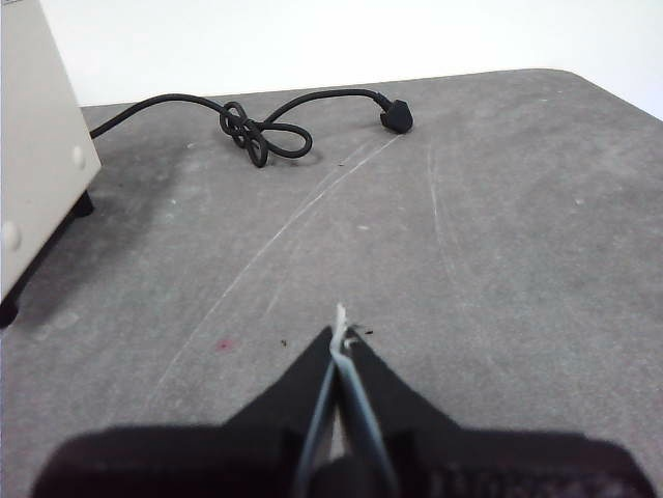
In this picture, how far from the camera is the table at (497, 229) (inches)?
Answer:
14.6 inches
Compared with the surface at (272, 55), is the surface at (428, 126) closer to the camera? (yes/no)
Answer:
yes
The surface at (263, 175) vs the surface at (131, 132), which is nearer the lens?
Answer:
the surface at (263, 175)
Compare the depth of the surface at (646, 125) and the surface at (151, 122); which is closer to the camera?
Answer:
the surface at (646, 125)
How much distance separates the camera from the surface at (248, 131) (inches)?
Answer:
20.1 inches
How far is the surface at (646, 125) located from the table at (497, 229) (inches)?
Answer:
11.6 inches
